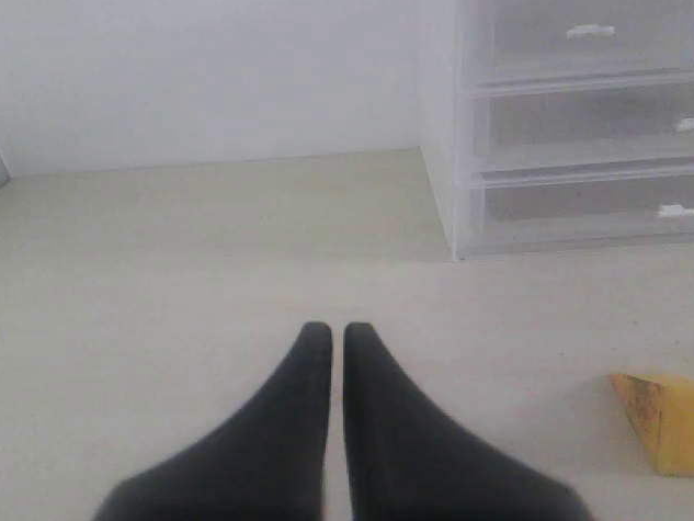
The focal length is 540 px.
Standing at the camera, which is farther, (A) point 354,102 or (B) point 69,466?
(A) point 354,102

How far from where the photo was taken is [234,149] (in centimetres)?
66.8

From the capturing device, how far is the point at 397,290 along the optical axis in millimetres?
425

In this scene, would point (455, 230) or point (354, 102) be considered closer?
point (455, 230)

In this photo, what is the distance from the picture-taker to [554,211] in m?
0.439

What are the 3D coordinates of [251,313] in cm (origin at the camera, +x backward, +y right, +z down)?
(-41.4, -7.3, 4.0)

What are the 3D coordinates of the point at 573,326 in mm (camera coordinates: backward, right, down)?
(-378, 157, 45)

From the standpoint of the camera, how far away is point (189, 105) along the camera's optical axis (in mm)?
638

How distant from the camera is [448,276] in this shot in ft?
1.420

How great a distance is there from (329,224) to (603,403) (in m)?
0.283

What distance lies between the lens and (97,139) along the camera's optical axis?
665 mm

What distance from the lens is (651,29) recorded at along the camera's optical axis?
0.361m

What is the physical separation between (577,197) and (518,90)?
0.344 ft

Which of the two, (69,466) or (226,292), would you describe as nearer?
(69,466)

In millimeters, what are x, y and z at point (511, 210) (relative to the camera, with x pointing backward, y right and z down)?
(-440, 134, -41)

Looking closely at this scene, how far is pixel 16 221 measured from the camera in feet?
1.863

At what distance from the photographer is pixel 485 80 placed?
383 millimetres

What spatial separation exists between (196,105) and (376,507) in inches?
25.46

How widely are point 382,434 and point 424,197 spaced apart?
49.1 cm

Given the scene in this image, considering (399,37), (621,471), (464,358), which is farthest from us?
(399,37)

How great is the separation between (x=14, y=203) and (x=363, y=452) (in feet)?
2.154

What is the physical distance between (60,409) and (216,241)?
201 millimetres

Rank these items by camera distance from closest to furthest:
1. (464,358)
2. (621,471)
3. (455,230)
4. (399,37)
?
(621,471) → (464,358) → (455,230) → (399,37)
